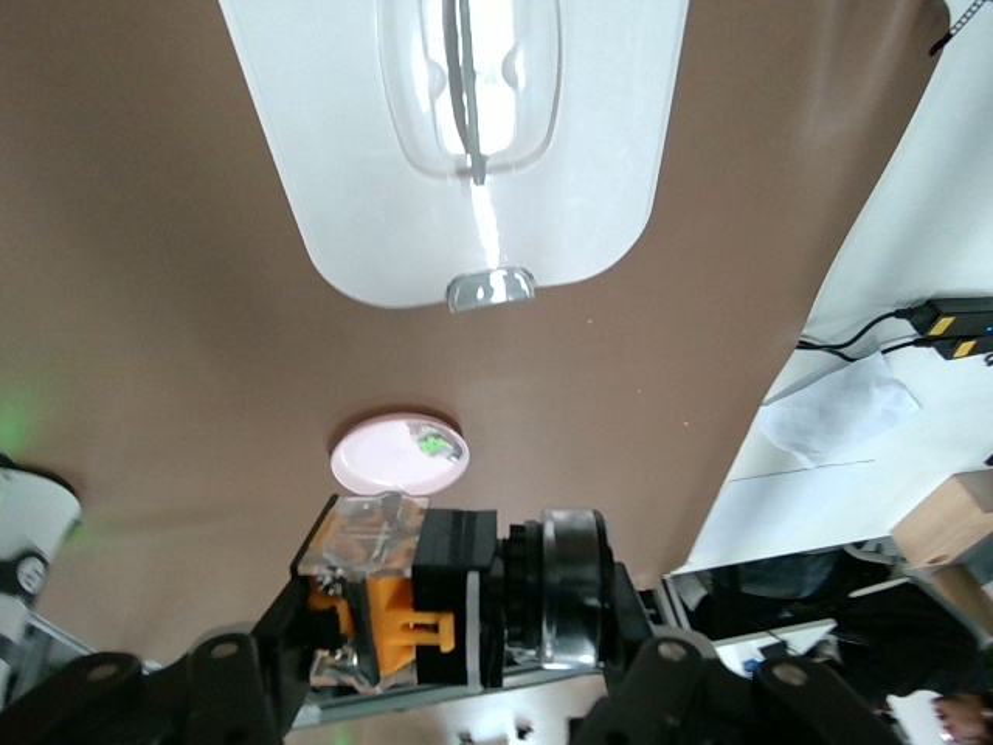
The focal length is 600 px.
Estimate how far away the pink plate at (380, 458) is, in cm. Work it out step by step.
Actual size ≈ 17.6 cm
Edge pixels: (332, 453), (467, 453)
Size in pixels = 467 - 332 = 135 px
Distance from the camera = focal length × actual size / size in pixels = 600 × 17.6 / 135 = 78.2 cm
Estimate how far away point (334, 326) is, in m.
0.629
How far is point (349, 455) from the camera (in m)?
0.789
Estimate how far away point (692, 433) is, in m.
0.900
